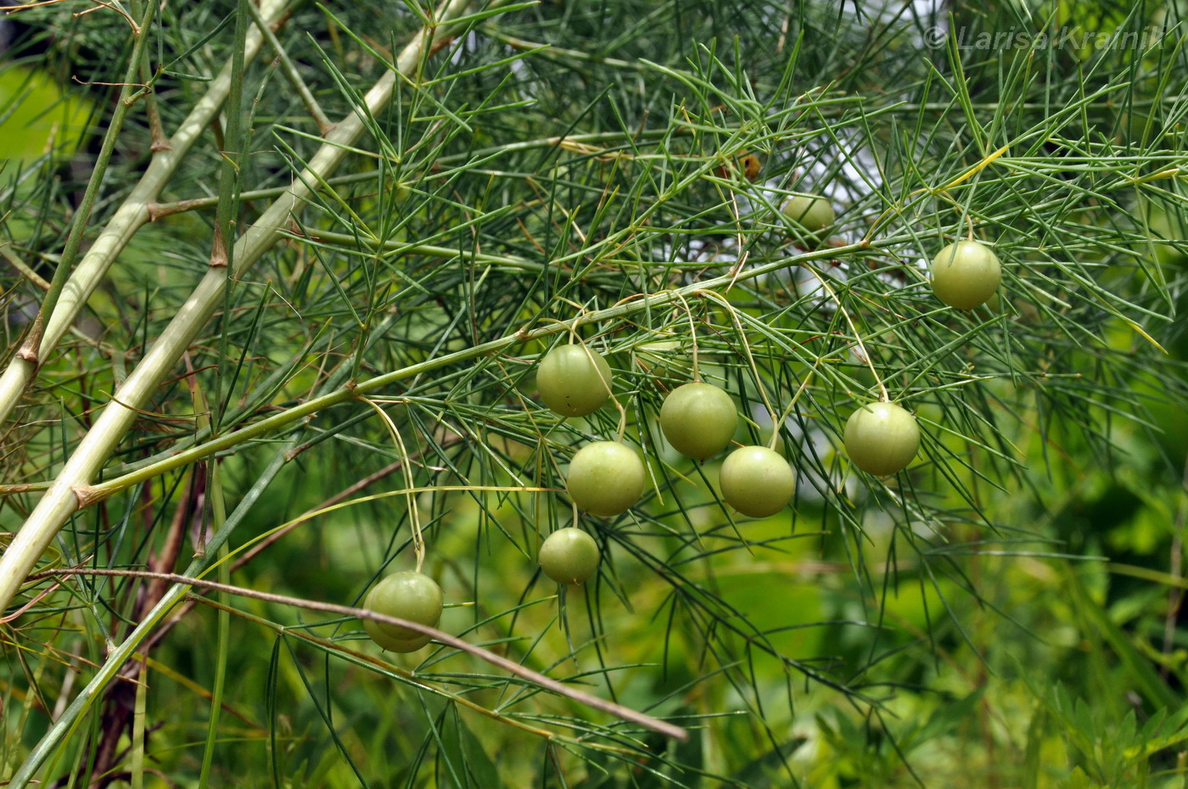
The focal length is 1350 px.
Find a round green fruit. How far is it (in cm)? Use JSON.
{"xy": [606, 478], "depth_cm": 14.1}
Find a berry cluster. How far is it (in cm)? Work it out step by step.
Location: (692, 438)
Edge pixels: (364, 623), (1000, 276)
Apparent size = √((1000 - 364)² + (623 - 276)²) = 725 px
Physical size ≈ 7.7 cm
Distance = focal length · physical size / apparent size = 1350 · 7.7 / 725 = 14.3 cm
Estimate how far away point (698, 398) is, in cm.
14.2
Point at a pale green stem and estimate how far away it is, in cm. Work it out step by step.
Location: (435, 364)
Edge pixels: (79, 492), (905, 236)
Apparent size = √((905 - 79)² + (492 - 236)²) = 865 px
Physical size ≈ 9.5 cm
Distance = focal length · physical size / apparent size = 1350 · 9.5 / 865 = 14.8 cm
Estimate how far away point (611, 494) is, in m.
0.141
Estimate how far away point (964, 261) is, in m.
0.146
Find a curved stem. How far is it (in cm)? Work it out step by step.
Location: (401, 624)
Edge pixels: (31, 576), (686, 733)
Apparent size = √((686 - 31)² + (733 - 576)²) = 674 px
Physical size ≈ 6.0 cm
Distance = focal length · physical size / apparent size = 1350 · 6.0 / 674 = 12.0 cm
